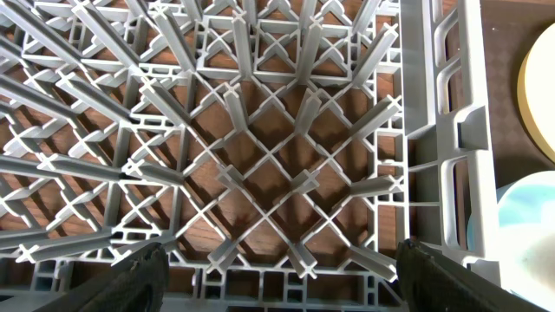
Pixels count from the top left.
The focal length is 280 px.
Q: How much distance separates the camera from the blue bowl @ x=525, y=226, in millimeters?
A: 260 millimeters
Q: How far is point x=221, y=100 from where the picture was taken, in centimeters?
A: 26.4 centimeters
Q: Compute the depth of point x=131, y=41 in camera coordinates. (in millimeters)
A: 272 millimeters
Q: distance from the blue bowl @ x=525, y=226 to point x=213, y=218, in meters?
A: 0.289 meters
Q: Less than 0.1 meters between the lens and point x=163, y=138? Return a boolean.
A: false
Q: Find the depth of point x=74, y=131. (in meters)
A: 0.251 meters
